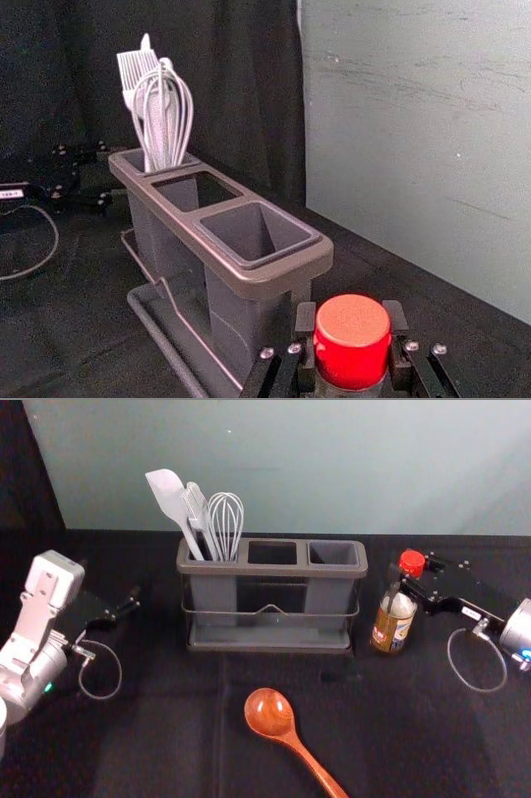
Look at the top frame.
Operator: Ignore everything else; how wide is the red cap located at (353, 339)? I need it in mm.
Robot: It measures about 27 millimeters.
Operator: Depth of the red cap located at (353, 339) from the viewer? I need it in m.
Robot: 0.133 meters from the camera.
